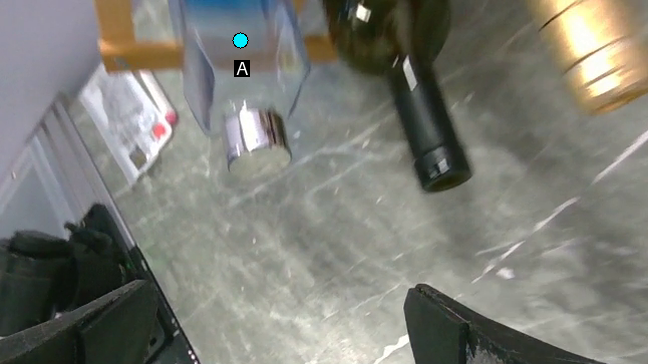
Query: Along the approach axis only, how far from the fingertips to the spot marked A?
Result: 13.2 cm.
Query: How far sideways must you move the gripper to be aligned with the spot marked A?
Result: Left by 2.3 cm.
